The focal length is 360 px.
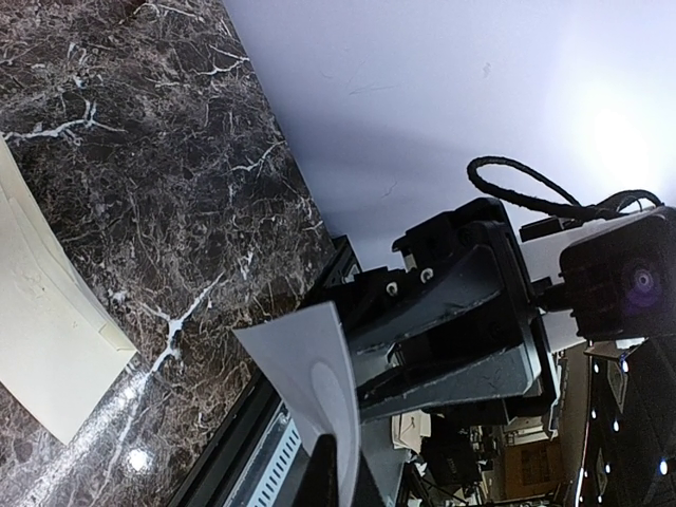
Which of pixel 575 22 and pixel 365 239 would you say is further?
pixel 365 239

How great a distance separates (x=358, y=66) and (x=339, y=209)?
0.296 metres

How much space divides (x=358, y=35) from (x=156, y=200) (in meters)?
0.493

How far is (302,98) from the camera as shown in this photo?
0.675m

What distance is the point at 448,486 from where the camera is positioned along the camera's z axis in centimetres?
321.8

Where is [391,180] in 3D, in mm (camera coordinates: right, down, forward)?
(123, -147, 699)

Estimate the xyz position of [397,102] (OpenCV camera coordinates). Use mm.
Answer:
(129, -285, 632)

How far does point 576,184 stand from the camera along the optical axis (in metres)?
0.588

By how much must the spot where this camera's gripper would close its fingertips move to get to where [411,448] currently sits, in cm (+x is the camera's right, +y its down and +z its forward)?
(19.9, 42.0, 69.6)

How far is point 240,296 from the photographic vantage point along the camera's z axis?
1.410 feet

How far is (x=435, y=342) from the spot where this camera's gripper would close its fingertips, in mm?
61

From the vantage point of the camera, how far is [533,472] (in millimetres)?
4018

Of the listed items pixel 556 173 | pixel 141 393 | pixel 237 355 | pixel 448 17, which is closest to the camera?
pixel 141 393

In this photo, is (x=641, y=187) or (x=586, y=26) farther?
(x=641, y=187)

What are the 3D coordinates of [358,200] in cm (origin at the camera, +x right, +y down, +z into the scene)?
(6.0, -11.2, 73.4)

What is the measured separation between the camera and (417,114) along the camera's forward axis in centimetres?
63.1

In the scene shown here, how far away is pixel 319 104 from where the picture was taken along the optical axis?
67.1 centimetres

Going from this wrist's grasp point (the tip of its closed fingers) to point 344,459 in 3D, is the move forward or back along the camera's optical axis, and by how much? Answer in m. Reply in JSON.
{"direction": "back", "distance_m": 0.017}

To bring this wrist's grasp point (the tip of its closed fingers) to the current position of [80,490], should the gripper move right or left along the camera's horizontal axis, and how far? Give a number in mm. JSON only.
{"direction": "left", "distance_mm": 189}

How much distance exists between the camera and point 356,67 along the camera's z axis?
0.623m

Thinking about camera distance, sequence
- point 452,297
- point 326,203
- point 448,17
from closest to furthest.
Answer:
1. point 452,297
2. point 448,17
3. point 326,203

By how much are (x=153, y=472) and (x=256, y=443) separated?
14.4cm

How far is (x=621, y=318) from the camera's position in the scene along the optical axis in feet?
0.301

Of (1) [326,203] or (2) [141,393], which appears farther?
(1) [326,203]

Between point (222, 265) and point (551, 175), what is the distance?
24.00 inches

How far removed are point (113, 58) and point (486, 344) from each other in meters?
0.436

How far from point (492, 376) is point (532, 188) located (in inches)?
23.83
